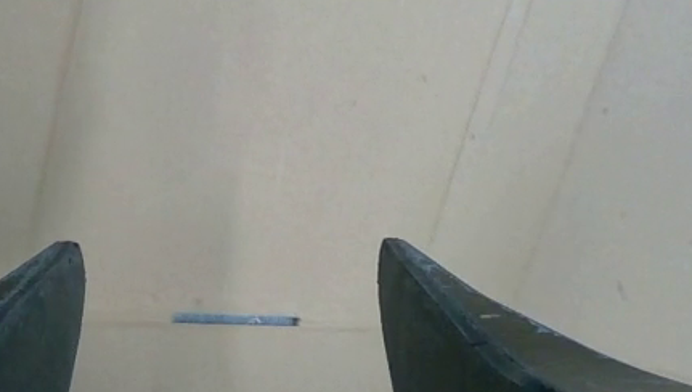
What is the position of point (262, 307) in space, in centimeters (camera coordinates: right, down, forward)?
(-3.6, 4.6, 28.9)

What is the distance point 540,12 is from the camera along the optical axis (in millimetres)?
328

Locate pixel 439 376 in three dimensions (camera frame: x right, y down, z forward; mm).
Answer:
(13, 27, 108)

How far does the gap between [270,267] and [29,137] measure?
11.3 cm

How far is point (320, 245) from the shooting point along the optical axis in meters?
0.31

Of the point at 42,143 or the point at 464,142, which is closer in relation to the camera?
the point at 42,143

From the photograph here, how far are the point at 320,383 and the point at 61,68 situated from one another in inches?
6.63

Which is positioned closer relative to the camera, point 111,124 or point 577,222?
point 111,124

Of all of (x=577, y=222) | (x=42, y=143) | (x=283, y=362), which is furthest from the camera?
(x=577, y=222)

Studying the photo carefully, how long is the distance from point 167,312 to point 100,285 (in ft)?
0.10

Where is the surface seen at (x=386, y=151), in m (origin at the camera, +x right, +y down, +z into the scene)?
(0.016, -0.020, 0.316)

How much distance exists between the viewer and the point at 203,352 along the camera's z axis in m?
0.27

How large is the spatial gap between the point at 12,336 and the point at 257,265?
0.20 metres

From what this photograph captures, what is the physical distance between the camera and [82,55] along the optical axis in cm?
25.5

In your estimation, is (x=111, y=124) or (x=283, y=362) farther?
(x=283, y=362)

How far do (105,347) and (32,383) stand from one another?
14.4 cm

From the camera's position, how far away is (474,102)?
0.32 metres

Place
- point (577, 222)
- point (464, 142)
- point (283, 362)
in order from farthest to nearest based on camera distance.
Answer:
point (577, 222) > point (464, 142) > point (283, 362)

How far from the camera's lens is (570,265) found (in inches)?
14.38

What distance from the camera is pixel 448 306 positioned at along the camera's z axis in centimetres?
10.8

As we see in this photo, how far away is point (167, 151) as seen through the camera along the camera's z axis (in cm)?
27.2

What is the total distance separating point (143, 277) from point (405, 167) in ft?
0.42

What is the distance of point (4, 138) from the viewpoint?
0.756 ft
